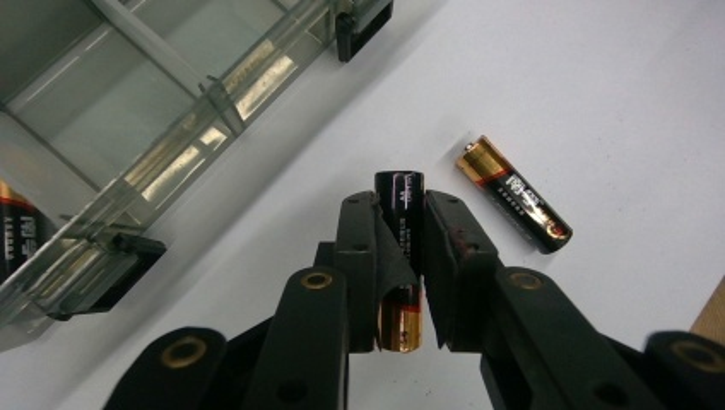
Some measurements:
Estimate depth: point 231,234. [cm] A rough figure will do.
Looks like 13 centimeters.

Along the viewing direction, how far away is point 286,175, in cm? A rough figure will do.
It's roughly 13 centimeters from the lens.

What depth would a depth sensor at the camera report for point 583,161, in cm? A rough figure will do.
Point 583,161 sits about 15 centimeters away.

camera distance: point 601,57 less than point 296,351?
Nope.

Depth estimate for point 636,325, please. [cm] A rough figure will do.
Its depth is about 14 centimeters.

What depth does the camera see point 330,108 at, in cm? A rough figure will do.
That's 14 centimeters.

